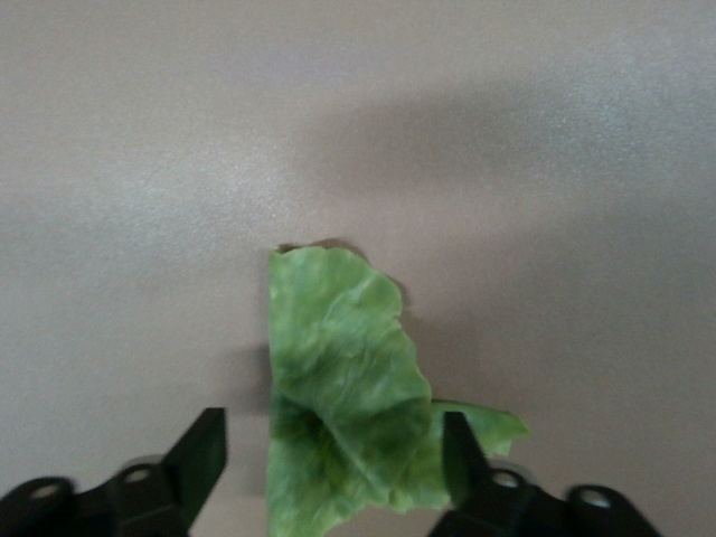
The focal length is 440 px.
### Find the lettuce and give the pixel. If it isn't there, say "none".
(341, 392)

